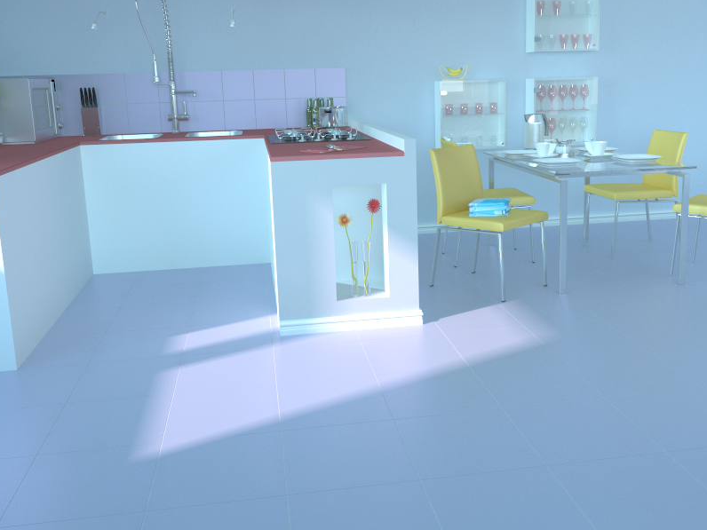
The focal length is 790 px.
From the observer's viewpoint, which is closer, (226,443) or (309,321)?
(226,443)

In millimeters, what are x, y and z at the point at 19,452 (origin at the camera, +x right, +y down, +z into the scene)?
(-980, 550, 2388)

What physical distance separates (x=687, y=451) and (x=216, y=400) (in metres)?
1.49

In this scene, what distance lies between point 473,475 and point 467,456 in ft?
0.35

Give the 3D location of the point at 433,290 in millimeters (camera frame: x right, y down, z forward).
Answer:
(403, 129, 3938)

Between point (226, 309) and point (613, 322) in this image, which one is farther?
point (226, 309)

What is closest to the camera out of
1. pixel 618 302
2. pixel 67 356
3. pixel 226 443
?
pixel 226 443

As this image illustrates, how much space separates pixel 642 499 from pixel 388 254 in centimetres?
162

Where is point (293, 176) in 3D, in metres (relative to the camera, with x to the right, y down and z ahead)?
(-0.24, -0.36, 3.21)

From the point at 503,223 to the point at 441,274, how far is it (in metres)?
0.71

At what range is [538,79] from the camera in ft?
16.7

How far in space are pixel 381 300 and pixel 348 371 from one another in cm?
54

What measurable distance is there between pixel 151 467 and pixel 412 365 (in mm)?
1060

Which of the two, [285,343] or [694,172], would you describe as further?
[694,172]

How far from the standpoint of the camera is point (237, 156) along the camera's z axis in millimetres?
4512

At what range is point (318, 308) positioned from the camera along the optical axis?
11.0 feet

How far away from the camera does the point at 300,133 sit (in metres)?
4.24

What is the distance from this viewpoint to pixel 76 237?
4193mm

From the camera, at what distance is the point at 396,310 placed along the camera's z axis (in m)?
3.40

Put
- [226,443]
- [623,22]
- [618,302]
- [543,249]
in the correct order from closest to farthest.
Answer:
[226,443] → [618,302] → [543,249] → [623,22]

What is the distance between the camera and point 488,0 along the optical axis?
5.08 meters

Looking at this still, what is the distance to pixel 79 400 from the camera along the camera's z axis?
2749 mm

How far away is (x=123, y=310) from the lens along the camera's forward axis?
382 centimetres
